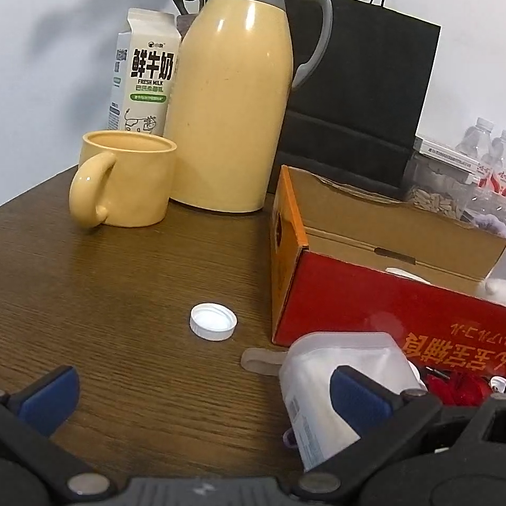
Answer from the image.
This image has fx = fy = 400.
If the camera can't move and both are equally far away, which of the white bottle cap seen at (x=212, y=321) or the matching mug would need a more wide-angle setting to fill the picture?
[A] the white bottle cap
[B] the matching mug

B

If the white bottle cap seen at (x=212, y=321) is nudged a bit to the left in the camera view, does the horizontal gap between it and the matching mug shrink?
[A] no
[B] yes

B

If a crop box centered on the white bottle cap seen at (x=212, y=321) were slid until it was centered on the matching mug, would it slide right or left?
[A] right
[B] left

B

Would you advise leaving a bigger empty area for the matching mug than for the white bottle cap seen at (x=212, y=321) on a desk?
[A] yes
[B] no

A

Of left or right, which half of the picture contains the part of the cardboard box seen at (x=335, y=237)?
[A] left
[B] right

B

